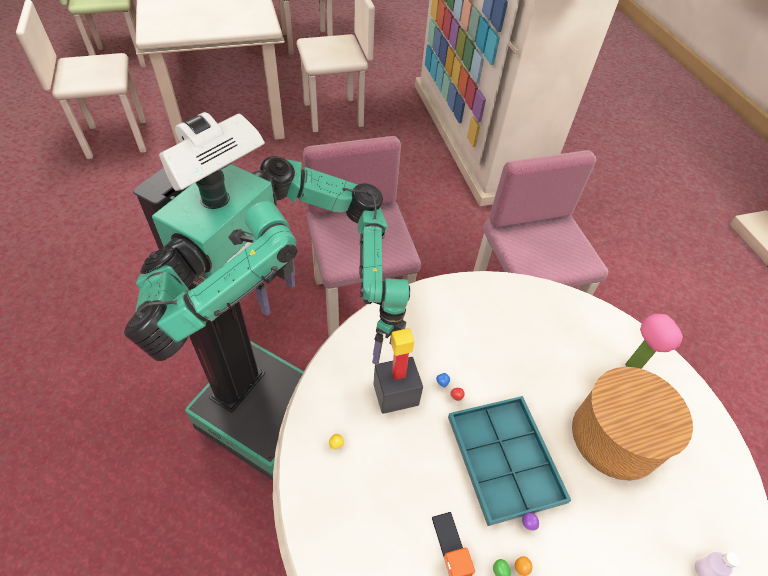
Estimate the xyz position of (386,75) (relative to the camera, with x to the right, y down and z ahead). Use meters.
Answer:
(0.019, -1.653, 4.161)

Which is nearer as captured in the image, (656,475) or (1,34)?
(656,475)

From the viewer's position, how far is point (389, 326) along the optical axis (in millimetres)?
1400

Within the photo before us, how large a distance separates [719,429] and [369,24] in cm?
275.4

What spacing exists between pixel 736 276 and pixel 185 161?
3.104 metres

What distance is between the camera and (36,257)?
2.866 m

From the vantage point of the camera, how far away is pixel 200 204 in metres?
1.272

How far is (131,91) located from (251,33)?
101.0 centimetres

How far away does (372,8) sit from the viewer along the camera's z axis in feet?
10.169

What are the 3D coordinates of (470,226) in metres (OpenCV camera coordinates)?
(0.514, -0.366, 3.179)

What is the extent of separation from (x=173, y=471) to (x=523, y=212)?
1868mm

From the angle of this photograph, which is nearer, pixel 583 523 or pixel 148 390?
pixel 583 523

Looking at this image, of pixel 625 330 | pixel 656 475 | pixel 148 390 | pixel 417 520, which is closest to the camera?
pixel 417 520

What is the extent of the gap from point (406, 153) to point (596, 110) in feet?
5.139

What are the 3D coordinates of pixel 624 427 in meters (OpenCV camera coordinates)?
(0.638, 0.370, 1.420)

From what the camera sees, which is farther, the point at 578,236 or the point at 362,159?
the point at 578,236

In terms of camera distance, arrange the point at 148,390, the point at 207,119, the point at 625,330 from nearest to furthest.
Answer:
the point at 207,119
the point at 625,330
the point at 148,390

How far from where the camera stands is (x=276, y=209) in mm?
1005

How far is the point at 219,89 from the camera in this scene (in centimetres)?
392.8

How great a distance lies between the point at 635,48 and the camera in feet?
15.198

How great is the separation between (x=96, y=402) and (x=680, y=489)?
228.4cm

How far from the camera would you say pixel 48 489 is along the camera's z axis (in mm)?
2137

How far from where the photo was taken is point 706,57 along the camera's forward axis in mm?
4305
